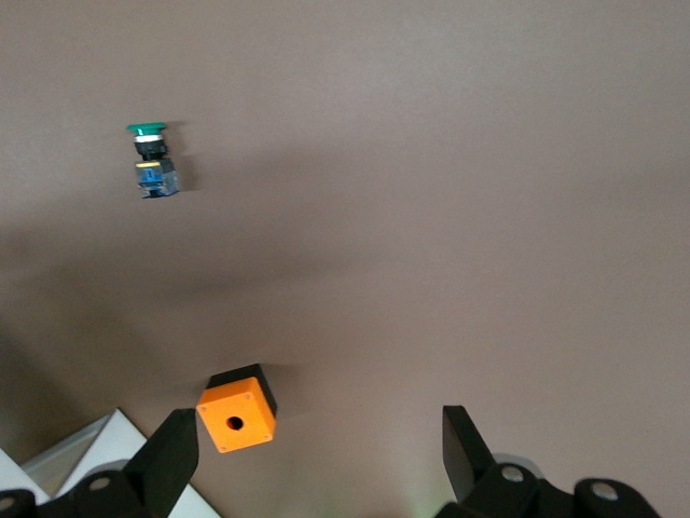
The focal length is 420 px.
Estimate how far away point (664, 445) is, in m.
0.63
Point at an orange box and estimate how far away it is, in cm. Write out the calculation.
Pixel: (235, 407)
Opposite edges: (227, 373), (247, 445)
Span in the image = √((247 - 227)² + (445 - 373)²) = 75 px
Real span ≈ 9.6 cm
Distance from the camera = focal length × real span / span in the image = 420 × 9.6 / 75 = 53.8 cm
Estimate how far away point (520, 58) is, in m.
0.45
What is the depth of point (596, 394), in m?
0.60
